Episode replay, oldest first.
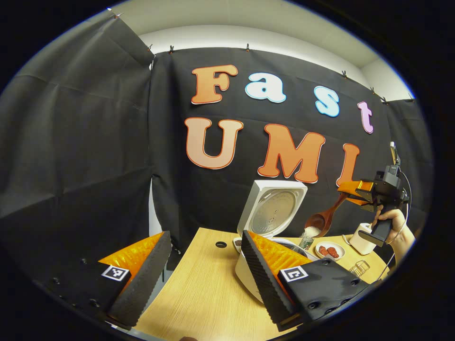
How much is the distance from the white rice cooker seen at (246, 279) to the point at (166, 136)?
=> 92.8cm
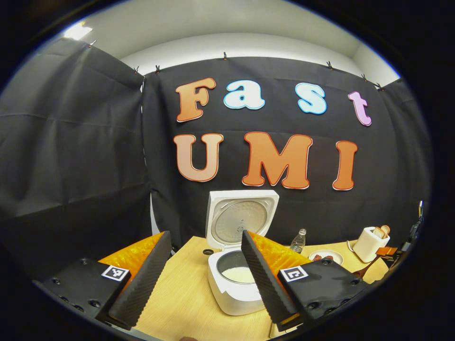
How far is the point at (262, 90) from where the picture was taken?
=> 75.9cm
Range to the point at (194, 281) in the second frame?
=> 43.2cm
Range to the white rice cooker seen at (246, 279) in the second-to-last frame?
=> 36.7cm
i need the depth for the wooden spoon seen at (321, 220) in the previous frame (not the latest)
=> 35.8cm
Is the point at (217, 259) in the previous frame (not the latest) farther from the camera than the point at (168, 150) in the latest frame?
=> No
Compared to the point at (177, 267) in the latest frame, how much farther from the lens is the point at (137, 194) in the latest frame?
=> 32.9cm
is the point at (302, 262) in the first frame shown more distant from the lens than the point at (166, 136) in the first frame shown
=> No
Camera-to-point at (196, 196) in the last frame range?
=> 93.7cm
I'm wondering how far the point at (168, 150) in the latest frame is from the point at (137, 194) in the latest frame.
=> 39.8cm
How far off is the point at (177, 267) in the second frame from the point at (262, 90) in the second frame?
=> 112.9cm
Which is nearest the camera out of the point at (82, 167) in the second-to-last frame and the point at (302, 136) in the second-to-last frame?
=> The point at (82, 167) in the second-to-last frame
